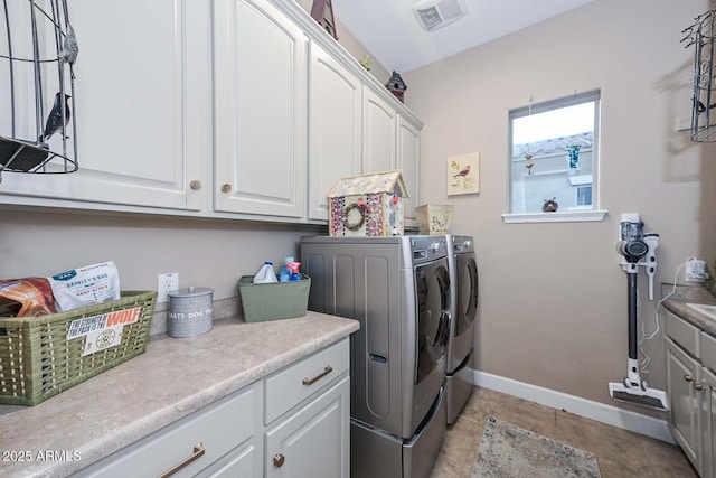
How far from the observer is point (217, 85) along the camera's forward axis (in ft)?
3.28

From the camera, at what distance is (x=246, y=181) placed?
43.9 inches

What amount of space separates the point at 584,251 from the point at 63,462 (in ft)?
8.49

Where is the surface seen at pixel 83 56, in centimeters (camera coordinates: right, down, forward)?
(-73, -49, 71)

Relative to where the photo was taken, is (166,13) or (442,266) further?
(442,266)

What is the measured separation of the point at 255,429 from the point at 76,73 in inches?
42.6

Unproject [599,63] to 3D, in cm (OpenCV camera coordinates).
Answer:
(169, -123, 187)

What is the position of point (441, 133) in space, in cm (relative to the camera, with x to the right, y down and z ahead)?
(78, -99, 250)

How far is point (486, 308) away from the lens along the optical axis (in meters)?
2.28

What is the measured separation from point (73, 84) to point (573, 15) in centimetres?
292

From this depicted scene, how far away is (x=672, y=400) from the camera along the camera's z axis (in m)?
1.55

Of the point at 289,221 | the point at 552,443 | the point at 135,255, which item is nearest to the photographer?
the point at 135,255

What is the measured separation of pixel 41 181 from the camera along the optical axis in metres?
0.65

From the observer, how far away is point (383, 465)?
121 centimetres

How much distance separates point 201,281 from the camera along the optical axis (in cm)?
123

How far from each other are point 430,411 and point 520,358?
115 centimetres

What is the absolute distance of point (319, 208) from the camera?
1468 millimetres

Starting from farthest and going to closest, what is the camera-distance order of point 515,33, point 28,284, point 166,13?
1. point 515,33
2. point 166,13
3. point 28,284

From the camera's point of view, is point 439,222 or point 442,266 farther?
point 439,222

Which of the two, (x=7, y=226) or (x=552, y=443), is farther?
(x=552, y=443)

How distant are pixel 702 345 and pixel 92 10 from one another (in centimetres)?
260

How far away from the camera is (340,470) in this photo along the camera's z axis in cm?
108

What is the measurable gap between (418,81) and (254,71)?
6.59 feet
